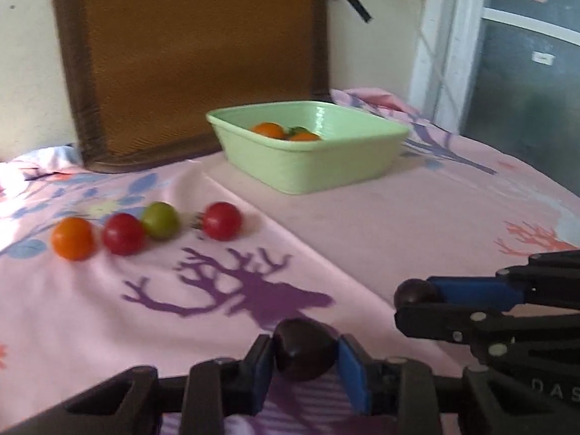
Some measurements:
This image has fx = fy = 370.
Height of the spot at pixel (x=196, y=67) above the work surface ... 8.4 cm
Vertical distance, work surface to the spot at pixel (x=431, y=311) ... 4.8 cm
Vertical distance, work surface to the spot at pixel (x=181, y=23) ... 14.4 cm
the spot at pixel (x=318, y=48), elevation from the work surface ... 10.8 cm
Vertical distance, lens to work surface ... 14.3 cm
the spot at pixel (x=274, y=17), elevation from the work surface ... 15.3 cm
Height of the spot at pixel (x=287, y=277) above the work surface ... 0.0 cm
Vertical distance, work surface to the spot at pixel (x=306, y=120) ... 2.2 cm
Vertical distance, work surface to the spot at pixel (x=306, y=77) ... 6.2 cm
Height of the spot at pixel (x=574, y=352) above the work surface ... 7.4 cm
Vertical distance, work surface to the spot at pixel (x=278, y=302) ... 0.0 cm
